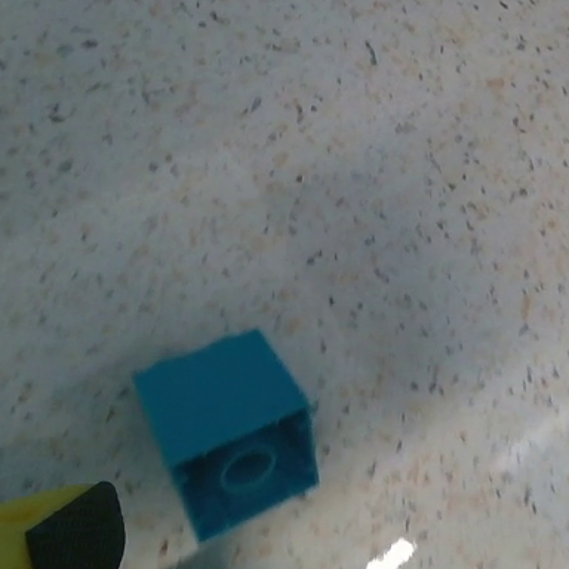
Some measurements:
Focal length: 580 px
Question: which way to nudge the arm for the smooth blue cube-shaped lego at 228,433, left or right
Answer: left

Question: Work out how far the smooth blue cube-shaped lego at 228,433 is from the camera's viewpoint. Round it.
Answer: 0.12 m

